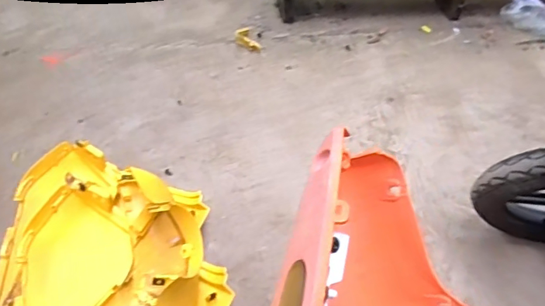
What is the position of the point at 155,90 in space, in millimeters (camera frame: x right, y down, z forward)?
(-298, -161, 1190)

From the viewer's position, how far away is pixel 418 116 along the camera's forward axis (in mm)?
1171

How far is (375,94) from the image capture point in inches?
48.51

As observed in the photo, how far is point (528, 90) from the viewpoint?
4.180ft

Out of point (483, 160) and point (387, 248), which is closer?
point (387, 248)

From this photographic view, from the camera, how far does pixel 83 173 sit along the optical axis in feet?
2.929

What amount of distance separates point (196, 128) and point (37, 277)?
50.0 cm

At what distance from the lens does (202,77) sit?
1.230m

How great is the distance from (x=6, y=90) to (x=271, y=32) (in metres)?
0.735

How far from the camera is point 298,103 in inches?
46.63

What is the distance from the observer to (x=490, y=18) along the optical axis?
1.524 metres

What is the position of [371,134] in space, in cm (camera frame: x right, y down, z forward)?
(24.3, -4.5, 114.1)

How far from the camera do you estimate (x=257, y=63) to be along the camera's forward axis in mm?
1302

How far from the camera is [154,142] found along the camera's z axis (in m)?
1.070

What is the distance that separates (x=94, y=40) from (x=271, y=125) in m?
0.599

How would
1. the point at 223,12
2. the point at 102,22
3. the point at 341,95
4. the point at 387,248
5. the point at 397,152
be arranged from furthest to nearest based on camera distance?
the point at 223,12
the point at 102,22
the point at 341,95
the point at 397,152
the point at 387,248

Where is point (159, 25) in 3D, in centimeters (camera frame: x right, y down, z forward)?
(-34.8, -39.5, 143.7)

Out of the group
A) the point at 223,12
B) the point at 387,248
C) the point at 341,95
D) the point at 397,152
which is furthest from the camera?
the point at 223,12

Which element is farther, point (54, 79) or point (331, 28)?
point (331, 28)

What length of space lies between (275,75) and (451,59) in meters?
0.541

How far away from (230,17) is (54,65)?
56.8 centimetres

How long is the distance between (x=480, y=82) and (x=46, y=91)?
1150 millimetres

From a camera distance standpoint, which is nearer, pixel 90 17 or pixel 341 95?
pixel 341 95
